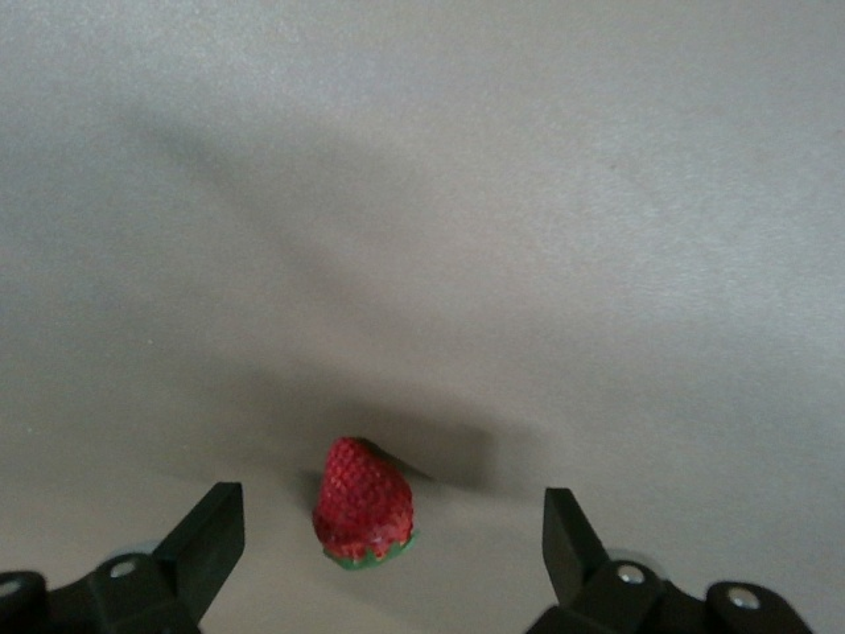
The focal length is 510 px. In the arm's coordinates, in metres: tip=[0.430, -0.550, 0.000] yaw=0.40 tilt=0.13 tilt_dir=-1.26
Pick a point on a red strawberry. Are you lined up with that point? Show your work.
Red strawberry: at (365, 509)
Spot straight below the gripper: (394, 516)
Offset right in the picture: about -0.007 m
Offset up in the picture: about 0.012 m
Picture right, in the arm's axes = (cos(yaw), sin(yaw)) = (cos(0.40), sin(0.40)) = (0.921, 0.389)
Picture up, in the arm's axes = (-sin(yaw), cos(yaw)) = (-0.389, 0.921)
Move = offset right * picture right + offset up * picture up = -0.007 * (0.921, 0.389) + 0.012 * (-0.389, 0.921) = (-0.011, 0.008) m
Target = tip + move = (0.430, -0.550) + (-0.011, 0.008) = (0.419, -0.542) m
Length of the move = sqrt((-0.011)^2 + 0.008^2) = 0.014 m
Lined up (within 0.02 m)? 0.014 < 0.02, so yes
